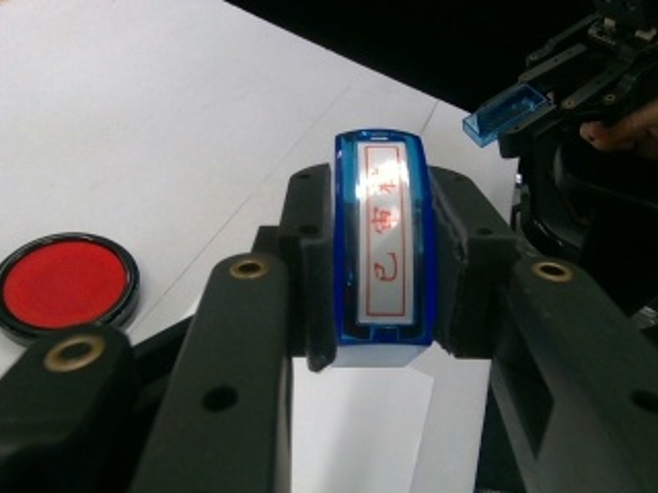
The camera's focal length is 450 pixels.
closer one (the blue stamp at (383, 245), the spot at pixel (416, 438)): the blue stamp at (383, 245)
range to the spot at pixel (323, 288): 8.8 centimetres
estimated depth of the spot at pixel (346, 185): 10.3 centimetres
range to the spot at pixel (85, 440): 5.1 centimetres
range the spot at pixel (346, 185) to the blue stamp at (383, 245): 1.7 centimetres
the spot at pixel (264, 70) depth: 44.9 centimetres
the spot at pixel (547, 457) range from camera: 6.4 centimetres
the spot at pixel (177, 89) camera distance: 39.4 centimetres
